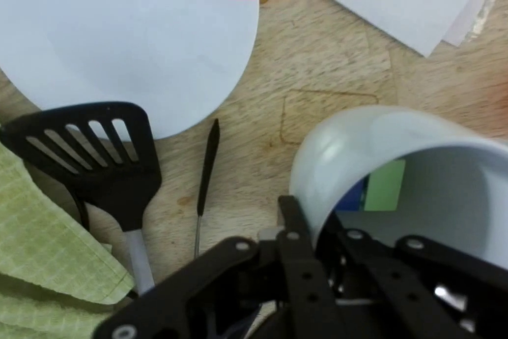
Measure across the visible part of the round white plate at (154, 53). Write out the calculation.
Physical size ≈ 15.3 cm
Edge pixels: (2, 69), (244, 69)
Size in the image = 244 − 2 = 242 px
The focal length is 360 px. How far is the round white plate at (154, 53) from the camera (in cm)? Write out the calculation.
Depth = focal length × physical size / size in the image = 360 × 15.3 / 242 = 22.8 cm
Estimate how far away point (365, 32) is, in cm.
25.0
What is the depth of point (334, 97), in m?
0.27
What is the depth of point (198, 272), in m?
0.11
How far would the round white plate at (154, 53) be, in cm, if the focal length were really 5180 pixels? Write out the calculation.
Depth = focal length × physical size / size in the image = 5180 × 15.3 / 242 = 327.5 cm
